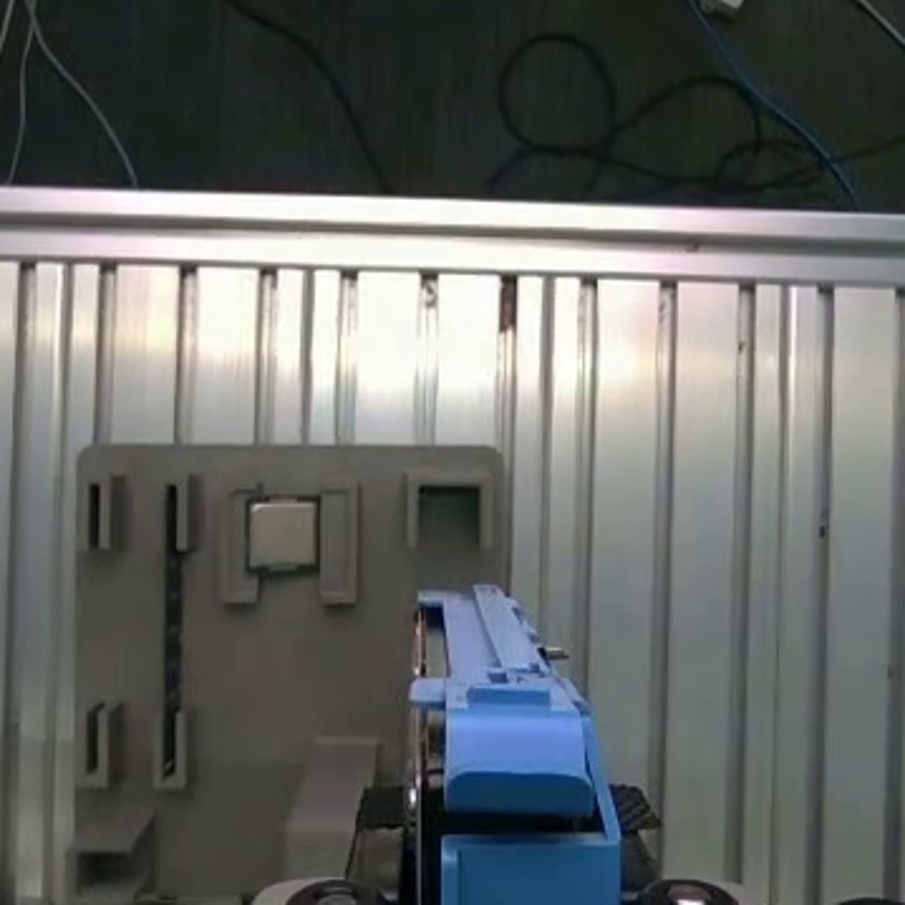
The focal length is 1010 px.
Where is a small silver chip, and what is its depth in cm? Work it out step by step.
Pixel: (281, 533)
Endpoints: (283, 500), (283, 570)
Size in the image = 570 - 500 = 70 px
Physical size: about 3.4 cm
Depth = focal length * physical size / size in the image = 1010 * 3.4 / 70 = 49.1 cm
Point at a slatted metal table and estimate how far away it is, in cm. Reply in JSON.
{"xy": [891, 588], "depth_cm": 50.1}
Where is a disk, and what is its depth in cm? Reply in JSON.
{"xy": [513, 802], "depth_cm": 11.9}
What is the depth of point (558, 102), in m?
1.340
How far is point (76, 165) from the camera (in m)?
1.336
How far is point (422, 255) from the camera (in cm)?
50.1
